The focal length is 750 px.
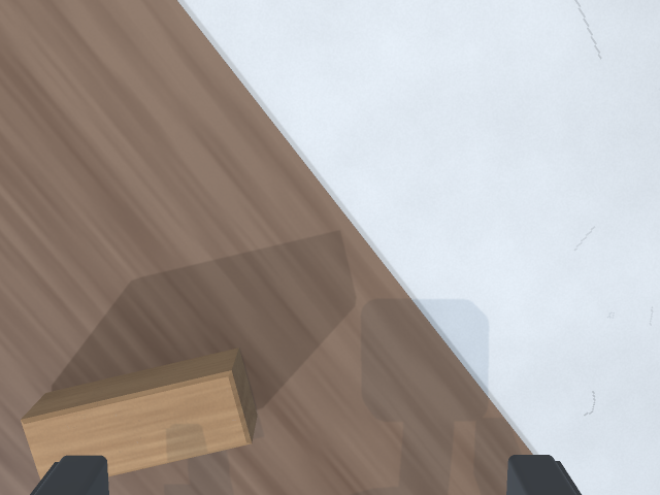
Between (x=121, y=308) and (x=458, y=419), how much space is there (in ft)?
0.407

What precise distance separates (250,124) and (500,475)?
15.3 centimetres

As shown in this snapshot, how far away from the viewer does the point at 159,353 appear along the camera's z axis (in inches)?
10.28

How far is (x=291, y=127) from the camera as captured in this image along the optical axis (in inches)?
9.77

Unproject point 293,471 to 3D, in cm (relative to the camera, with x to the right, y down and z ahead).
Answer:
(-1.3, 8.0, 27.0)

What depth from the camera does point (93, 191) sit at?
0.250 metres

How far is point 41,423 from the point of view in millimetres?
238

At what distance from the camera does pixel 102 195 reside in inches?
9.87

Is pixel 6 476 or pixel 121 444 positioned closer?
pixel 121 444

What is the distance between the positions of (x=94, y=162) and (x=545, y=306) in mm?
160

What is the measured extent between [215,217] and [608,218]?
133mm

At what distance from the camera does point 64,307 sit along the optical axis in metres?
0.258

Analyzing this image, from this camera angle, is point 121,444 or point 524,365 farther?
point 524,365

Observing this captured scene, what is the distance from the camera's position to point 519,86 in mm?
247

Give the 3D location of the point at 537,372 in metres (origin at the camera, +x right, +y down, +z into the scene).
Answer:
(0.073, 0.044, 0.265)

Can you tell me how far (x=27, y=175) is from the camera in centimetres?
24.9
